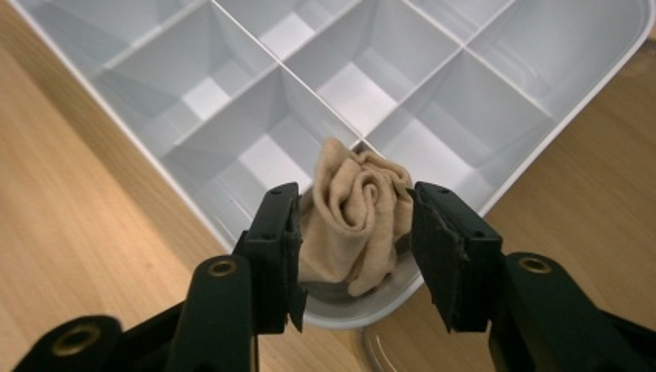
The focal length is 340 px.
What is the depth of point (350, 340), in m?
0.195
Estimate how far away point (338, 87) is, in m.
0.238
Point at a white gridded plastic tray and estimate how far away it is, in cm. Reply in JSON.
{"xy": [376, 73], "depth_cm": 24.0}
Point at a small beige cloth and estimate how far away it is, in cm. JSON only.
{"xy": [356, 205], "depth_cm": 13.8}
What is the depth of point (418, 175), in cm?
22.1
